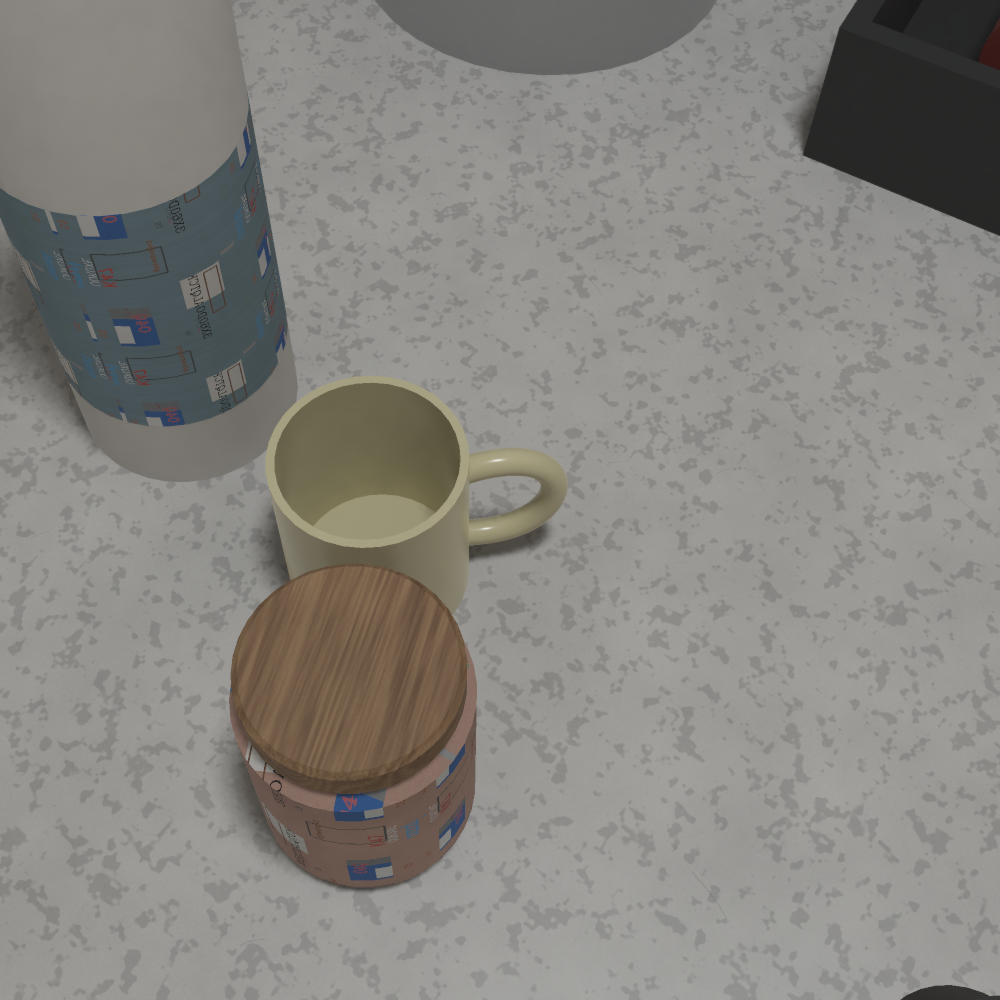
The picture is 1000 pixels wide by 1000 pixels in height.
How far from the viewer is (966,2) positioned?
711 millimetres

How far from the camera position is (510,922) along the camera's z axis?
47.5cm

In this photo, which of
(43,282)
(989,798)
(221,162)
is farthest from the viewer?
(989,798)

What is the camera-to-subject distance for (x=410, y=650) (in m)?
0.409

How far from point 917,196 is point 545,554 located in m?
0.254

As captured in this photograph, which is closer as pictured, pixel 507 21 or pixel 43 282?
pixel 43 282

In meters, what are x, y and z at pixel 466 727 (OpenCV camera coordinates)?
(-0.010, 0.068, 0.417)

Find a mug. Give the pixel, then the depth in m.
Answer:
(392, 484), 0.548 m

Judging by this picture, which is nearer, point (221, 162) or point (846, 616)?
point (221, 162)

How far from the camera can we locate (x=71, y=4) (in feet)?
1.187

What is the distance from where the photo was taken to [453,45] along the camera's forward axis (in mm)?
681

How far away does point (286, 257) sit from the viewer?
621 millimetres

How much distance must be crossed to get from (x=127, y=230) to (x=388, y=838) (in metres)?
0.204

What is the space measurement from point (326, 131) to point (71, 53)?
0.961 feet

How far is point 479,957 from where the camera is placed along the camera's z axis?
18.45 inches

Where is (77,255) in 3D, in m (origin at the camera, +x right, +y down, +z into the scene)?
(-0.133, -0.077, 0.444)

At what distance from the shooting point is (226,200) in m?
0.451

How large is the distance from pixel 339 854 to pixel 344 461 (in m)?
0.153
